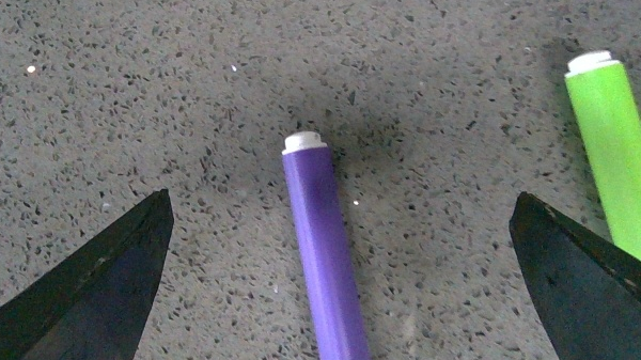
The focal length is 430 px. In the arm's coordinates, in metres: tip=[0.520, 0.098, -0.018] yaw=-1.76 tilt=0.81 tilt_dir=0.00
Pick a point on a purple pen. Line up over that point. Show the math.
Purple pen: pixel (322, 235)
Where the gripper would land: (346, 216)
Error right in the picture ~ -0.007 m
Error up in the picture ~ -0.005 m
Picture right, in the arm's axes = (cos(yaw), sin(yaw)) = (cos(-1.76), sin(-1.76)) = (-0.188, -0.982)
Picture up, in the arm's axes = (-sin(yaw), cos(yaw)) = (0.982, -0.188)
Move = error right * picture right + error up * picture up = -0.007 * (-0.188, -0.982) + (-0.005) * (0.982, -0.188) = (-0.004, 0.008) m
Goal = tip + move = (0.520, 0.098) + (-0.004, 0.008) = (0.516, 0.106) m
Distance to move = sqrt((-0.004)**2 + 0.008**2) = 0.009 m
Lined up to begin with (within 0.02 m)? 0.009 < 0.02, so yes
